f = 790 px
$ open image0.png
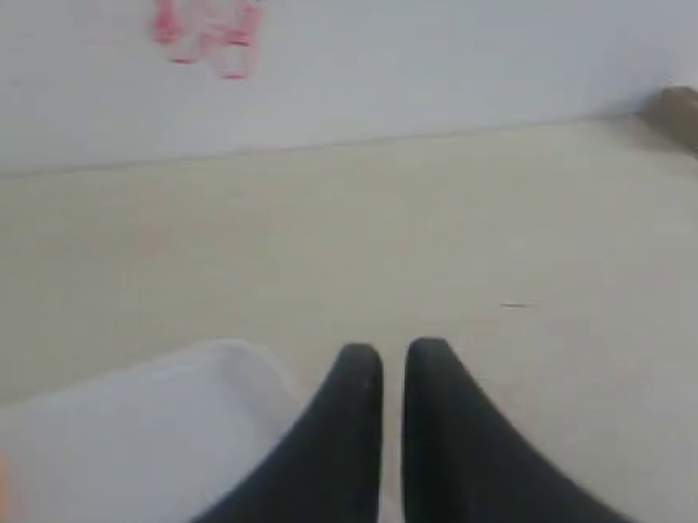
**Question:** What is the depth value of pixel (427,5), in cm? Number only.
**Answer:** 68.8

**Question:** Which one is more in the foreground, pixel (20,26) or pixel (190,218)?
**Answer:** pixel (20,26)

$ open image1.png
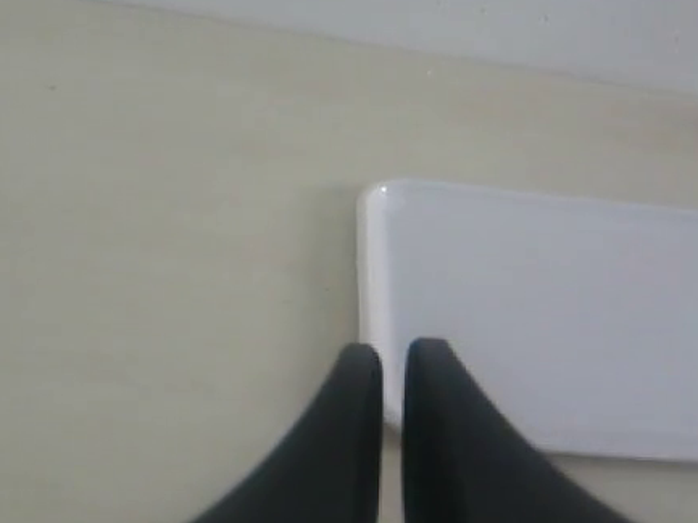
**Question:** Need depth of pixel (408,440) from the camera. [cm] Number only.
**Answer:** 10.8

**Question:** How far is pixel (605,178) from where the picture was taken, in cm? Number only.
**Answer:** 53.3

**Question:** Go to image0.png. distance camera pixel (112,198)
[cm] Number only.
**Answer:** 61.1

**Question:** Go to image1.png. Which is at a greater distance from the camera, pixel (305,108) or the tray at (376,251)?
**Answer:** pixel (305,108)

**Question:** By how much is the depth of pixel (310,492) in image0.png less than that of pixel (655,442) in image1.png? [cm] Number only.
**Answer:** 27.8

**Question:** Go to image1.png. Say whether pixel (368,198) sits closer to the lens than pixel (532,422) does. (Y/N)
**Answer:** N

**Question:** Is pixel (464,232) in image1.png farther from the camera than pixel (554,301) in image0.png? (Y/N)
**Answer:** N

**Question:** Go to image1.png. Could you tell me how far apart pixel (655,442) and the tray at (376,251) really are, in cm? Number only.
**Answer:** 16.8

